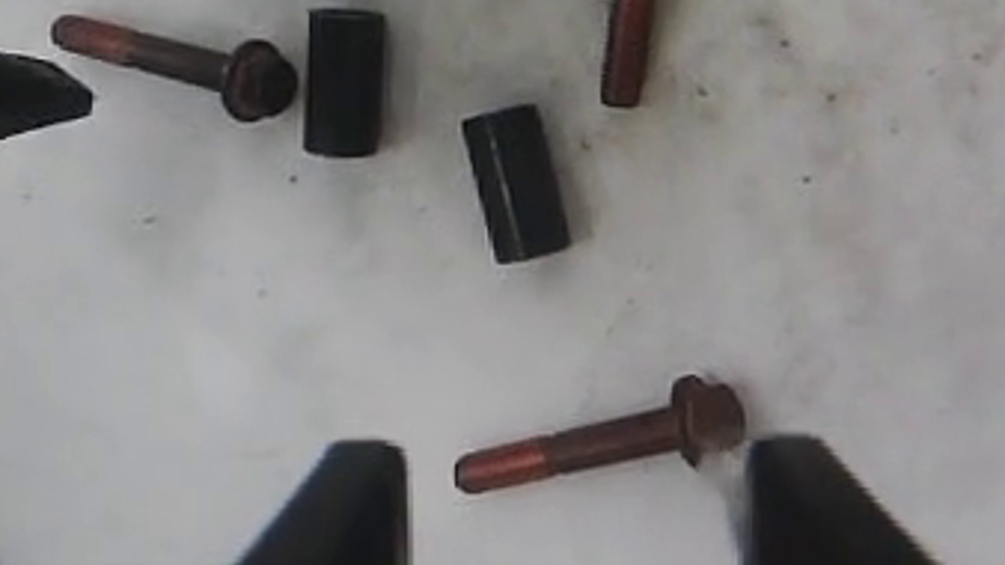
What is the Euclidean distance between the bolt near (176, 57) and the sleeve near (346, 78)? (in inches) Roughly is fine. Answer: ~2 inches
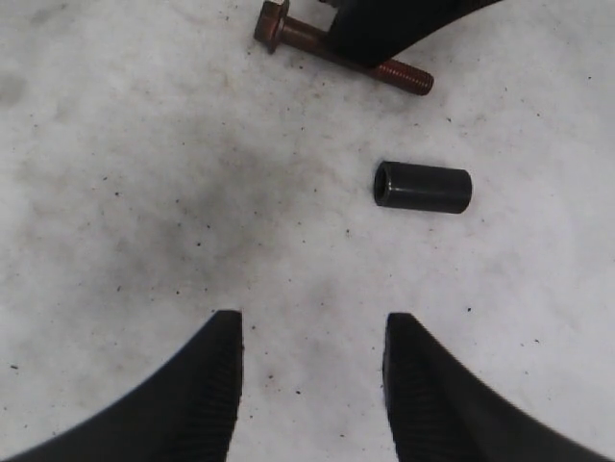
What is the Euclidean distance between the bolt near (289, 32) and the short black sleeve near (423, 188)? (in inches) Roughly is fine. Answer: ~3 inches
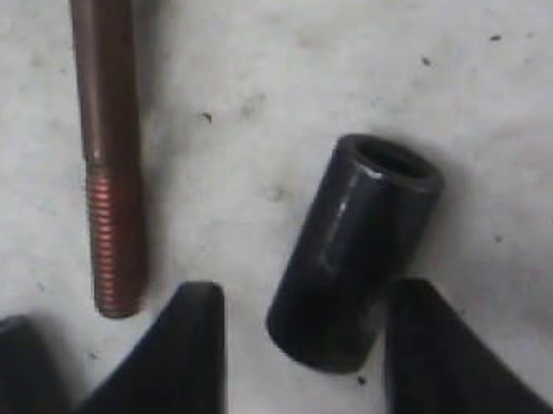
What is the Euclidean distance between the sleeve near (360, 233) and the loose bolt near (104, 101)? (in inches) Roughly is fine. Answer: ~2 inches
